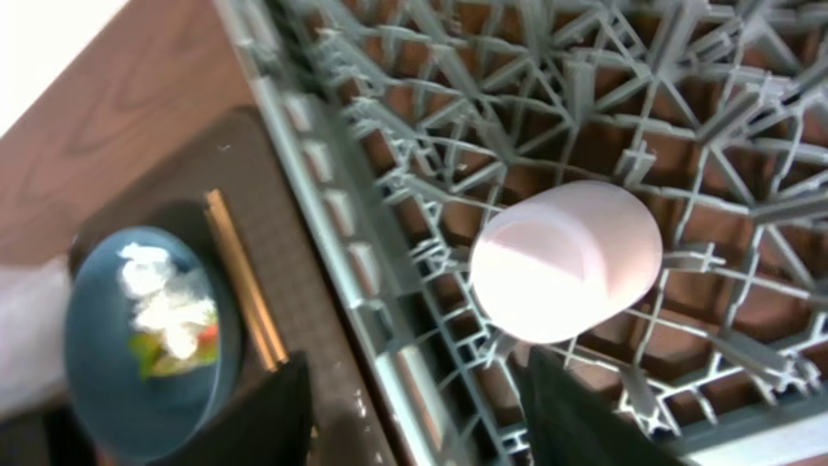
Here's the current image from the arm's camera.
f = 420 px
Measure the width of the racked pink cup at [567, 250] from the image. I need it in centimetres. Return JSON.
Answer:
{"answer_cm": 5.4}
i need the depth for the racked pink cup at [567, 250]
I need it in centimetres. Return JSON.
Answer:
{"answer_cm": 15.7}
